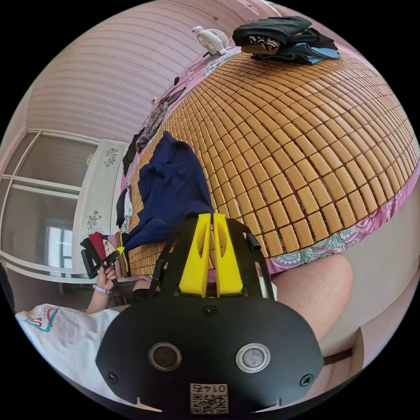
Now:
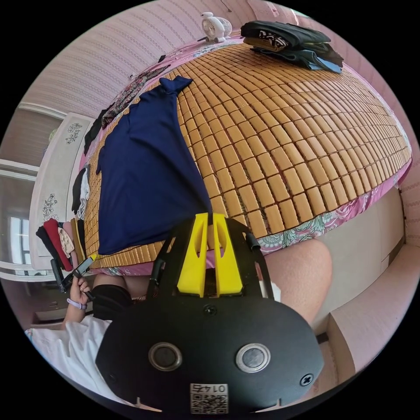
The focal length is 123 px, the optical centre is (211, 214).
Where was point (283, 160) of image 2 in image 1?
[297, 179]
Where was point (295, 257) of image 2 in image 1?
[311, 274]
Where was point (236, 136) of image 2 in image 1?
[252, 159]
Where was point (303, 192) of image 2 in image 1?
[318, 210]
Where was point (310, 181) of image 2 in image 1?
[325, 198]
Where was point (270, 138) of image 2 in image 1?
[283, 157]
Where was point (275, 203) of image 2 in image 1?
[290, 223]
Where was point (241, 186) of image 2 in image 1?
[259, 209]
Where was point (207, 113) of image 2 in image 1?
[225, 139]
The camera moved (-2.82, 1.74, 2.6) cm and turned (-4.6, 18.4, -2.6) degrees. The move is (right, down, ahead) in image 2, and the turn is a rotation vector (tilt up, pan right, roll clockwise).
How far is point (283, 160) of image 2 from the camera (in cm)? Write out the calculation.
Match in image 1: (297, 179)
Lens distortion: too large to triangulate
Depth ≈ 14.2 cm
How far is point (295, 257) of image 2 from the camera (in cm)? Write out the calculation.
Match in image 1: (311, 274)
Lens distortion: too large to triangulate
Depth ≈ 13.7 cm
